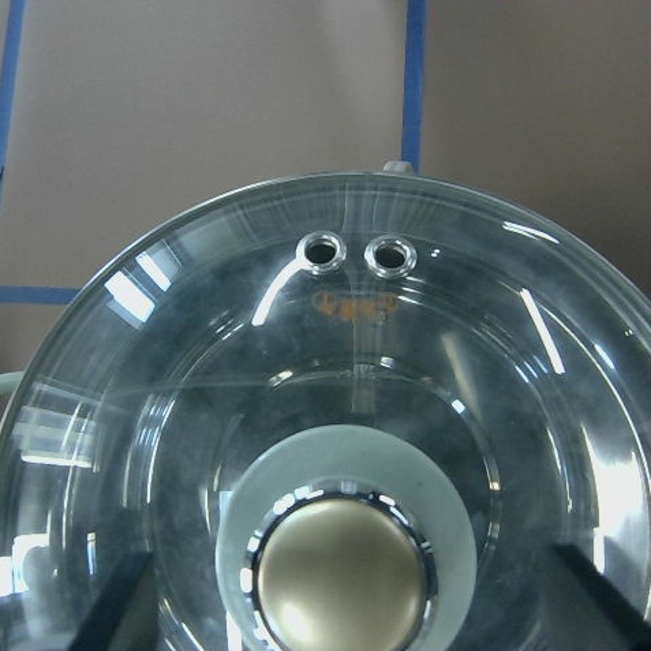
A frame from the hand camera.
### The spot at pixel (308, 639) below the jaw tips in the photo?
yes

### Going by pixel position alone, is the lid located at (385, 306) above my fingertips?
yes

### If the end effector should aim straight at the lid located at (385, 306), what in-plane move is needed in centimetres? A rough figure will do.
right: 2, then up: 6

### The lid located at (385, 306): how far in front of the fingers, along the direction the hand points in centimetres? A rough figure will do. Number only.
5

